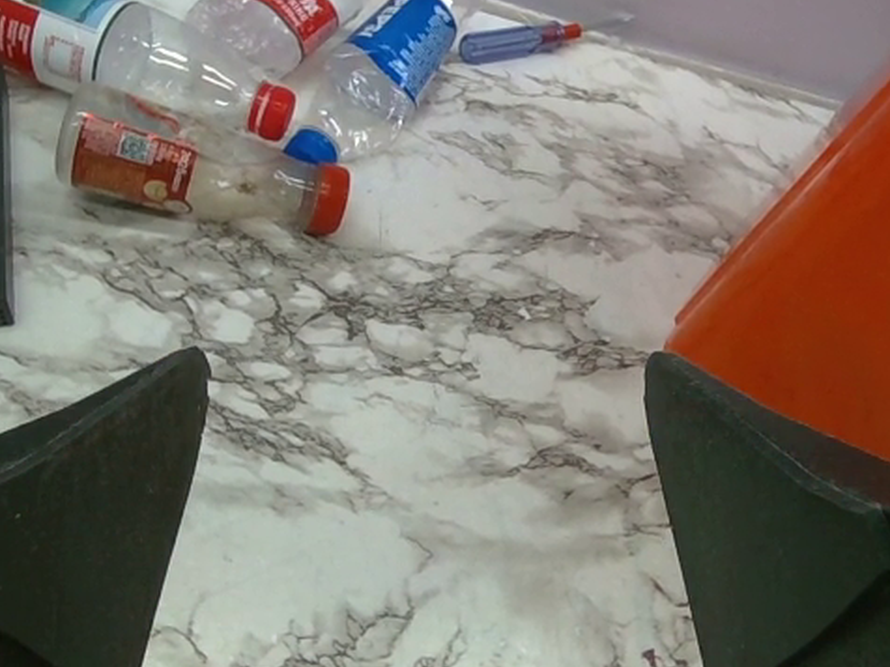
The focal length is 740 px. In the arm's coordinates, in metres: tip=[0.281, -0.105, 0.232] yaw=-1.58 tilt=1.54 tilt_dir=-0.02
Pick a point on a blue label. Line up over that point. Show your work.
Blue label: at (408, 34)
Where the gripper would land: (281, 620)
Gap right in the picture: about 0.025 m
Gap up in the picture: about 0.360 m
Picture right, in the arm's axes = (cos(yaw), sin(yaw)) = (cos(-1.58), sin(-1.58)) = (-0.009, -1.000)
Picture up, in the arm's axes = (-sin(yaw), cos(yaw)) = (1.000, -0.009)
Move = gap right * picture right + gap up * picture up = 0.025 * (-0.009, -1.000) + 0.360 * (1.000, -0.009) = (0.360, -0.028) m
Target = tip + move = (0.281, -0.105) + (0.360, -0.028) = (0.641, -0.133) m
Distance to move = sqrt(0.360^2 + (-0.028)^2) = 0.361 m
Lined up before the move (within 0.02 m)? 0.361 >= 0.02, so no
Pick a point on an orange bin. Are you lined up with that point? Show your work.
Orange bin: at (877, 312)
Where the gripper would land: (281, 620)
Gap right in the picture: about 0.241 m
Gap up in the picture: about 0.121 m
Picture right, in the arm's axes = (cos(yaw), sin(yaw)) = (cos(-1.58), sin(-1.58)) = (-0.009, -1.000)
Picture up, in the arm's axes = (-sin(yaw), cos(yaw)) = (1.000, -0.009)
Move = gap right * picture right + gap up * picture up = 0.241 * (-0.009, -1.000) + 0.121 * (1.000, -0.009) = (0.119, -0.242) m
Target = tip + move = (0.281, -0.105) + (0.119, -0.242) = (0.400, -0.347) m
Distance to move = sqrt(0.119^2 + (-0.242)^2) = 0.270 m
Lined up (within 0.02 m)? 0.270 >= 0.02, so no
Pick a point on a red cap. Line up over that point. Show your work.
Red cap: at (272, 109)
Where the gripper would land: (281, 620)
Gap right in the picture: about -0.050 m
Gap up in the picture: about 0.264 m
Picture right, in the arm's axes = (cos(yaw), sin(yaw)) = (cos(-1.58), sin(-1.58)) = (-0.009, -1.000)
Picture up, in the arm's axes = (-sin(yaw), cos(yaw)) = (1.000, -0.009)
Move = gap right * picture right + gap up * picture up = -0.050 * (-0.009, -1.000) + 0.264 * (1.000, -0.009) = (0.264, 0.048) m
Target = tip + move = (0.281, -0.105) + (0.264, 0.048) = (0.545, -0.057) m
Distance to move = sqrt(0.264^2 + 0.048^2) = 0.268 m
Lined up before the move (within 0.02 m)? 0.268 >= 0.02, so no
